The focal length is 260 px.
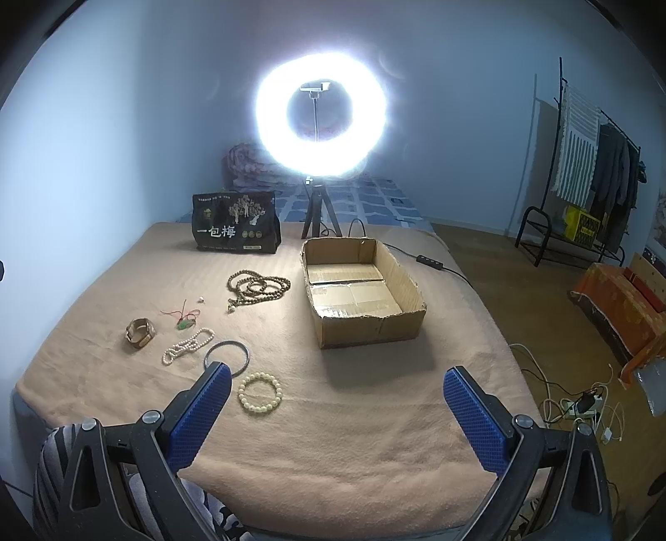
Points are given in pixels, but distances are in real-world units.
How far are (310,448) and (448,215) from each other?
6.737 feet

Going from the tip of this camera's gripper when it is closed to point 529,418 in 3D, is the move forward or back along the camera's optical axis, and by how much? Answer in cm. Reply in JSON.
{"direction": "back", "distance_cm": 6.9}

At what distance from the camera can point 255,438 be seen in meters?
0.254

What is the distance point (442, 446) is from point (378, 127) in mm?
578

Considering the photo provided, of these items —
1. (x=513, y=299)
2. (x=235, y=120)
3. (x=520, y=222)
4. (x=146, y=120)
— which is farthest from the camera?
(x=520, y=222)

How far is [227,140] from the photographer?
1.193m

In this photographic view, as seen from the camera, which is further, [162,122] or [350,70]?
[162,122]

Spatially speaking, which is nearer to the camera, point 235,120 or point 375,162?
point 235,120

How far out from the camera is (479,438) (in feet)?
0.224

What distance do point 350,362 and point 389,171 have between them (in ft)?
5.589

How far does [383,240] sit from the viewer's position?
0.725 meters

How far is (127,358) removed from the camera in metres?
0.315

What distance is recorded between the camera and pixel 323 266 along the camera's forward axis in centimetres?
56.6

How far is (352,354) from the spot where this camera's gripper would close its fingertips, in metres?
0.253

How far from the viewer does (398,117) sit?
57.68 inches

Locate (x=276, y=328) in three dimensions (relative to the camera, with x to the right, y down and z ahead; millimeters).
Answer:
(-97, 64, 410)

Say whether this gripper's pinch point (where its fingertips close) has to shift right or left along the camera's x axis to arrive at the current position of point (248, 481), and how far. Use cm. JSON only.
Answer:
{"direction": "left", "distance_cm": 9.5}

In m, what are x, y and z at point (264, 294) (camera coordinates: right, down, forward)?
(-0.135, 0.009, 0.477)

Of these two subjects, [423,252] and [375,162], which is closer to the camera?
[423,252]

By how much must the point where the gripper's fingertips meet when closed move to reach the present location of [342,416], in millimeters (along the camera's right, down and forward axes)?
(8, 121, 160)

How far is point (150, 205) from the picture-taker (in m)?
0.703

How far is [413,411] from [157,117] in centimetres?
111.5

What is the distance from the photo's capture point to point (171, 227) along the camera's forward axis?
735mm

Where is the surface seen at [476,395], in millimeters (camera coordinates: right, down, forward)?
(53, 40, 80)

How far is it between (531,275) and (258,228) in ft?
5.474

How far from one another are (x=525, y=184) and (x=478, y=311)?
2021 mm

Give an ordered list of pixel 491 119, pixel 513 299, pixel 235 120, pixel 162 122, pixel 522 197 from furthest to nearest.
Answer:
pixel 522 197, pixel 491 119, pixel 235 120, pixel 513 299, pixel 162 122
